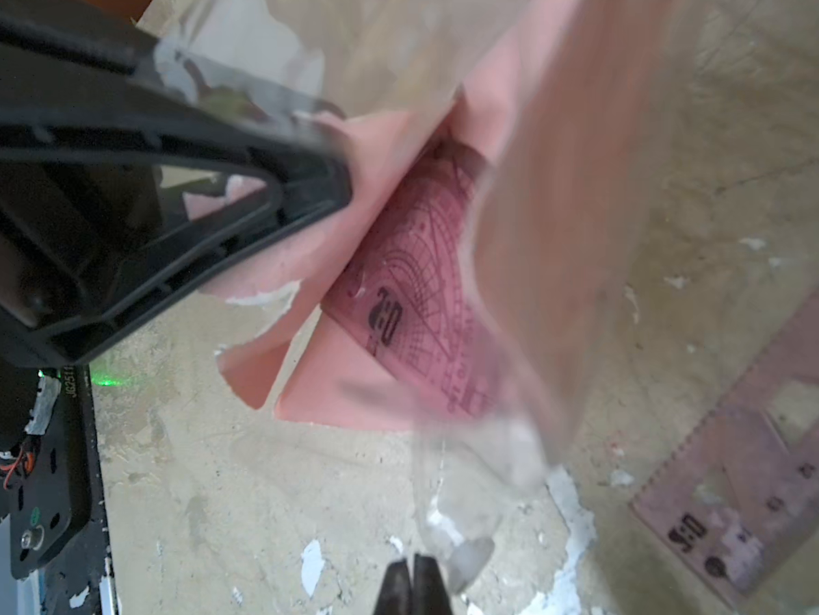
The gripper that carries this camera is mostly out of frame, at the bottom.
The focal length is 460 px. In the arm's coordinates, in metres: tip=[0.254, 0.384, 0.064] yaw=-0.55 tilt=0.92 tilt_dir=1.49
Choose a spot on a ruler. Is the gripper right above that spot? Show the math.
Ruler: at (794, 421)
Going straight down, the gripper lands at: (499, 559)
Error right in the image ≈ 0.077 m
Error up in the image ≈ 0.033 m
Image right, in the arm's axes = (cos(yaw), sin(yaw)) = (cos(-0.55), sin(-0.55)) = (0.853, -0.523)
Image up, in the arm's axes = (-sin(yaw), cos(yaw)) = (0.523, 0.853)
Move = error right × image right + error up × image up = 0.077 × (0.853, -0.523) + 0.033 × (0.523, 0.853) = (0.083, -0.012) m
New position = tip + move = (0.254, 0.384) + (0.083, -0.012) = (0.337, 0.372) m
Length of the move = √(0.083² + (-0.012)²) = 0.084 m
Lined up (within 0.02 m)? 0.084 ≥ 0.02, so no
